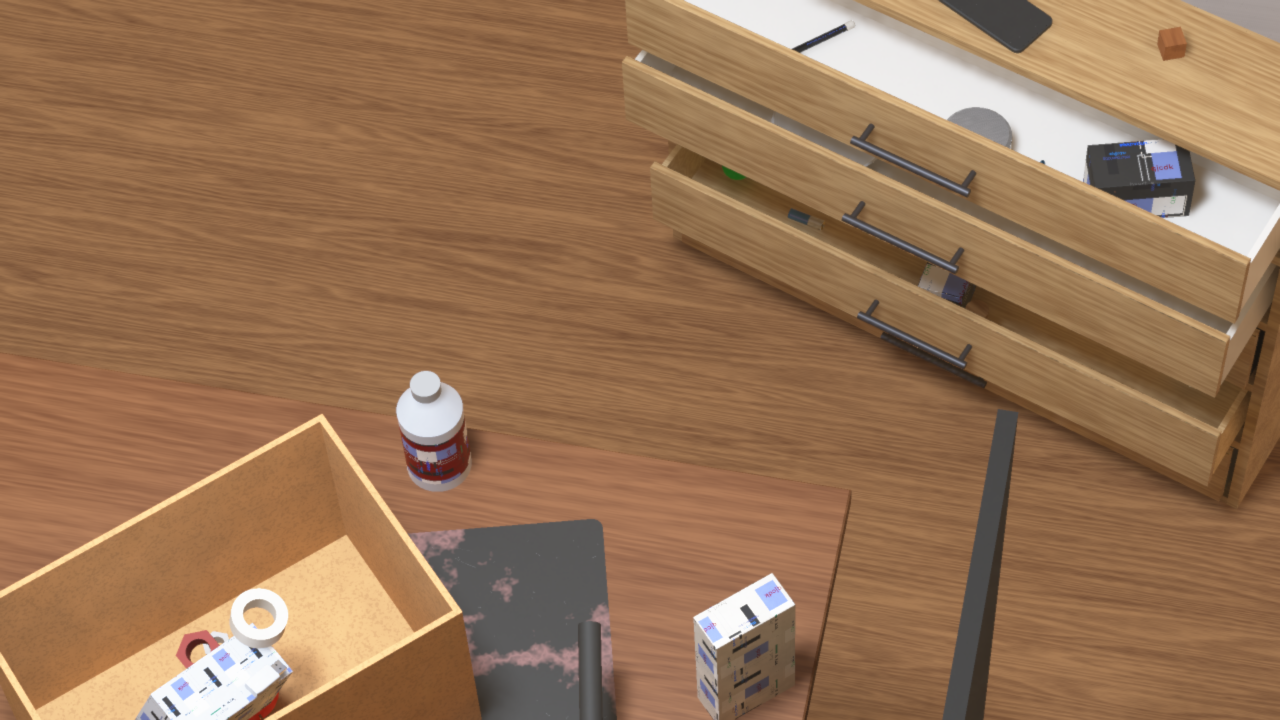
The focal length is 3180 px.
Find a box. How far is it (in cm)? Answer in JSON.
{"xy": [745, 649], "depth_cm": 298.6}
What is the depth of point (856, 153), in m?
4.03
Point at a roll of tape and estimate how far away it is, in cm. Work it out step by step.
Location: (251, 633)
Endpoints: (251, 646), (265, 589)
Apparent size = sqrt((265 - 251)^2 + (646 - 589)^2) = 59 px
Physical size: about 5.8 cm
Depth = focal length * physical size / apparent size = 3180 * 5.8 / 59 = 312.6 cm
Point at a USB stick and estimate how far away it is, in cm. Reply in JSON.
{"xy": [265, 678], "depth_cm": 296.6}
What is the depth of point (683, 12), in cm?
385.3
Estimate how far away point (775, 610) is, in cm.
296.9
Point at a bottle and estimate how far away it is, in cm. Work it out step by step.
Location: (434, 433)
Endpoints: (401, 437), (465, 425)
Apparent size = sqrt((465 - 401)^2 + (437 - 425)^2) = 65 px
Physical size: about 6.5 cm
Depth = focal length * physical size / apparent size = 3180 * 6.5 / 65 = 318.0 cm
